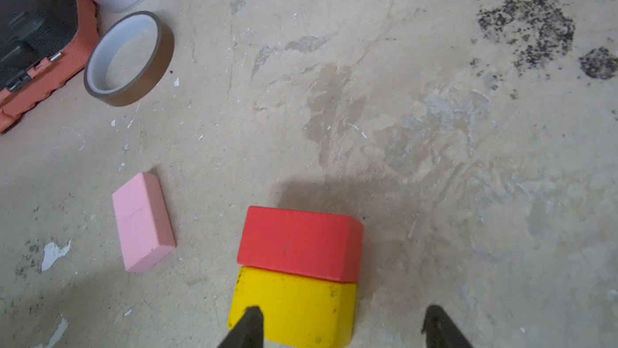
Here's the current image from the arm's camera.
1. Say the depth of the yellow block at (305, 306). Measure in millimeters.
about 141 millimeters
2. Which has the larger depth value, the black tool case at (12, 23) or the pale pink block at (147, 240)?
the black tool case
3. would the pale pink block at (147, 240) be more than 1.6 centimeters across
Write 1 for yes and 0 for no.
1
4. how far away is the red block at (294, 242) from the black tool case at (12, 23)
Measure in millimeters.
about 336 millimeters
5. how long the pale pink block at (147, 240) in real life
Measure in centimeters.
about 6 centimeters
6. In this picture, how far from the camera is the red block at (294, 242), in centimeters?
about 15 centimeters
